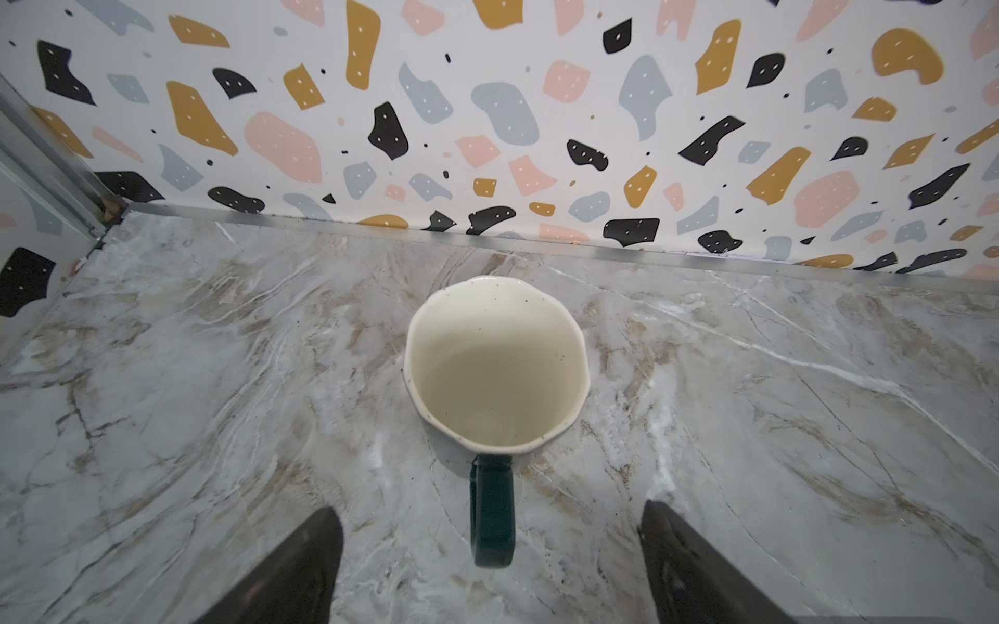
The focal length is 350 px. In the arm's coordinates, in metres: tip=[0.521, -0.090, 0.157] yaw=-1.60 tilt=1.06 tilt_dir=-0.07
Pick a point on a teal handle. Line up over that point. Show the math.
Teal handle: pixel (490, 484)
Spot straight below the gripper: (479, 546)
Error right in the picture ≈ 0.003 m
Error up in the picture ≈ 0.020 m
Picture right, in the arm's axes = (cos(yaw), sin(yaw)) = (cos(-1.60), sin(-1.60)) = (-0.029, -1.000)
Picture up, in the arm's axes = (-sin(yaw), cos(yaw)) = (1.000, -0.029)
Move = error right × picture right + error up × picture up = 0.003 × (-0.029, -1.000) + 0.020 × (1.000, -0.029) = (0.020, -0.004) m
New position = tip + move = (0.521, -0.090) + (0.020, -0.004) = (0.541, -0.094) m
Length of the move = √(0.020² + (-0.004)²) = 0.02040 m
Lined up to begin with (within 0.02 m)? 0.02040 ≥ 0.02, so no
